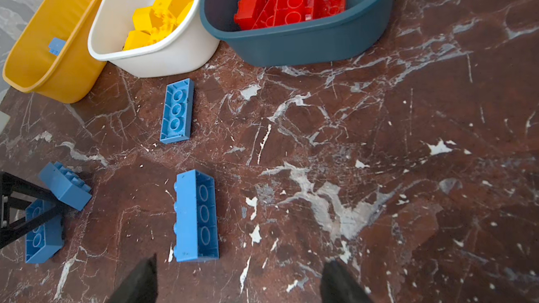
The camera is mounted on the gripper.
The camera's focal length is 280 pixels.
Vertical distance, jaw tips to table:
12.2 centimetres
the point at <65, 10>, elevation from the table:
3.5 centimetres
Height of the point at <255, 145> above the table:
0.0 centimetres
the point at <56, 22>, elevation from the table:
3.7 centimetres
